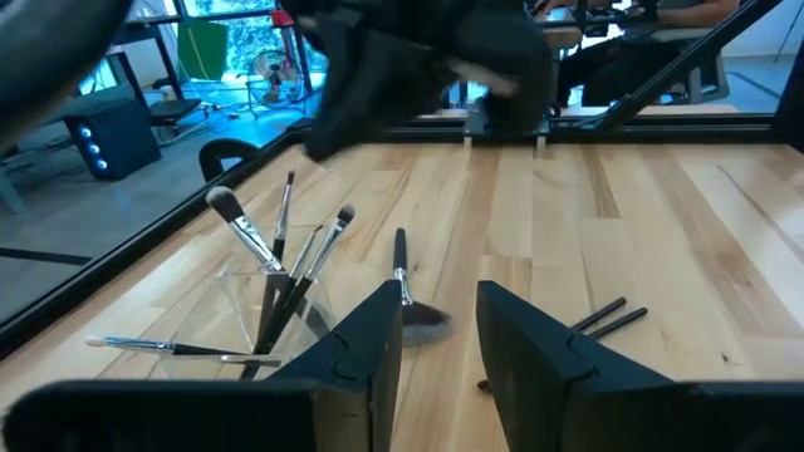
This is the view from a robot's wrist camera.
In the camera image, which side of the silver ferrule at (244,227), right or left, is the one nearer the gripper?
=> right
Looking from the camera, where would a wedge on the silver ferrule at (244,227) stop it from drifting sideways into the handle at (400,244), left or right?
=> right
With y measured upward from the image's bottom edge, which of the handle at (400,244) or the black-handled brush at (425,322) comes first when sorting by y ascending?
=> the black-handled brush
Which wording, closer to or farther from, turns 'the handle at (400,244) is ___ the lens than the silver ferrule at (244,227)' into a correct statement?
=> farther from
